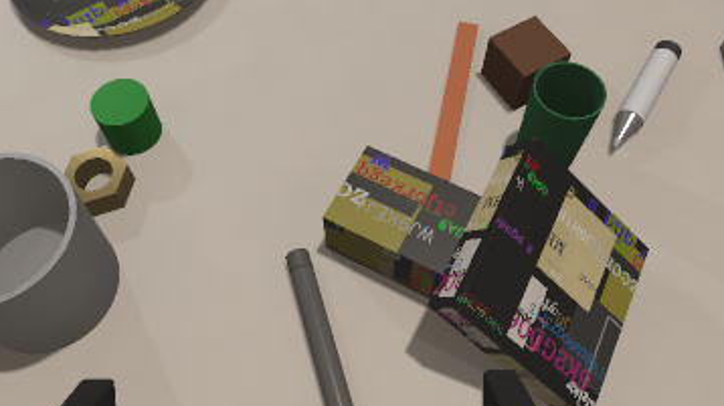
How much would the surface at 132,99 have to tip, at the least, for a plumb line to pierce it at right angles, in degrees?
~0°
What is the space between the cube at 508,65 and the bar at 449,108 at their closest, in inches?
~0.3 inches
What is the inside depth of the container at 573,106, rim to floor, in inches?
~2.0 inches
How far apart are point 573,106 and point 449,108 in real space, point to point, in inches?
~2.8 inches
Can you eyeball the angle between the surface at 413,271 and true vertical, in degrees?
~1°
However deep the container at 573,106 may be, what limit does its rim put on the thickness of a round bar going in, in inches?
~1.4 inches
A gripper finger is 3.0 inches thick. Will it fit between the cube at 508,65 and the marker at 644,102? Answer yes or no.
No
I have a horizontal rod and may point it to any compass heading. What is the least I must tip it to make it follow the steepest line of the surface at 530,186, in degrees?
~36°
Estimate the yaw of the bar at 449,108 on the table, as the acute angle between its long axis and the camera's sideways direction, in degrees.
~77°
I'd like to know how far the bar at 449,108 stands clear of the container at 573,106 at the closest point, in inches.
~1.3 inches
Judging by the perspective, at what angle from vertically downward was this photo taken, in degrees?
~28°
